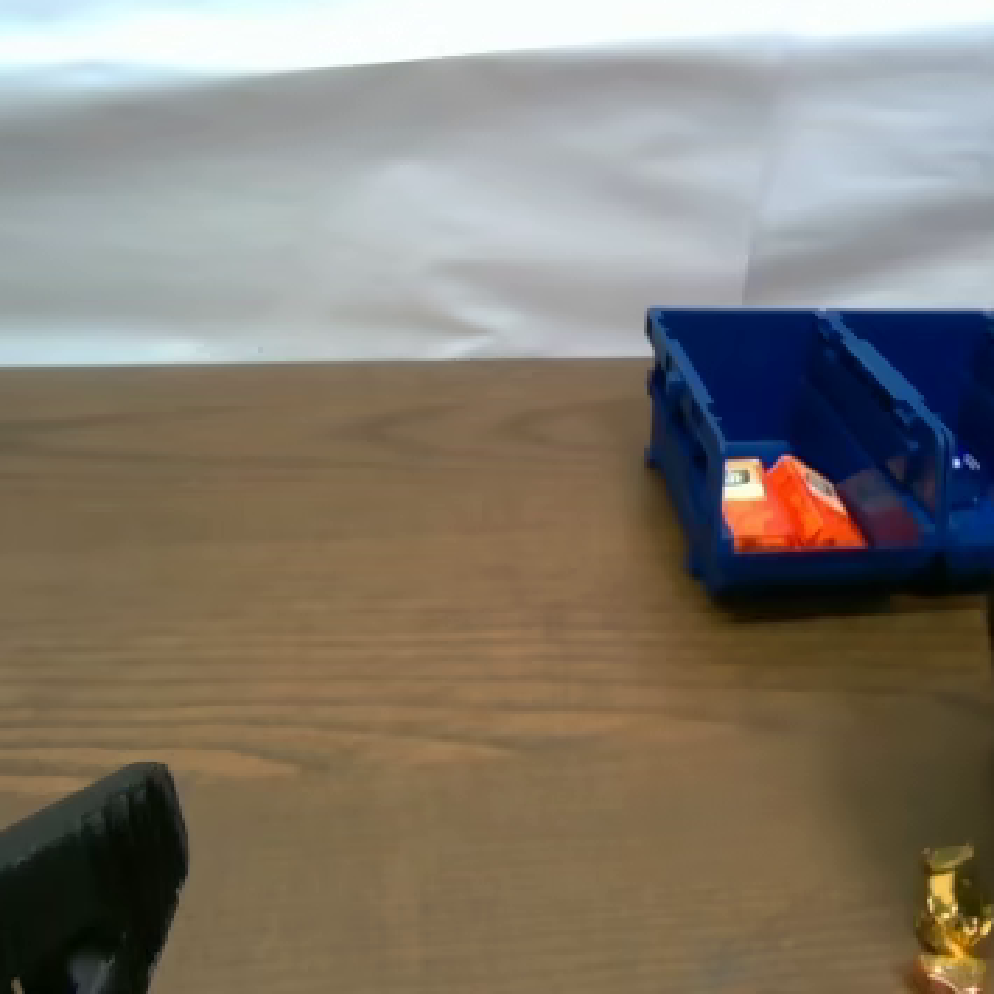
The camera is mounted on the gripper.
Question for the scene: gripper goes 5.2 inches ahead in its facing direction — is the orange box at (754, 516) still beyond it?
[A] No [B] Yes
Answer:
B
Should the end effector go left or right so it's aligned with the orange box at (754, 516)?
[A] right [B] left
Answer:
A
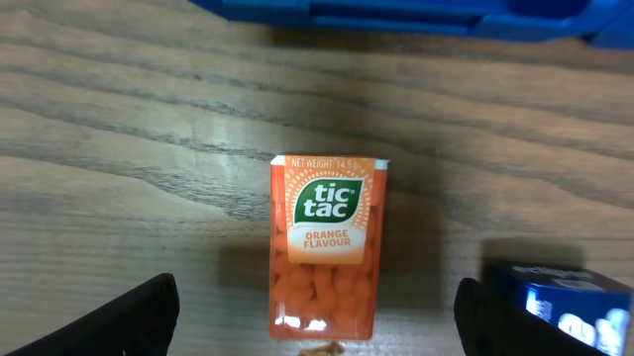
Question for the scene: gripper goes 2 inches ahead in its facing direction — is the orange box at (327, 188) still beyond it?
[A] No [B] Yes
Answer:
A
Should the end effector go left or right so it's aligned with the blue mint box at (571, 296)?
[A] right [B] left
Answer:
A
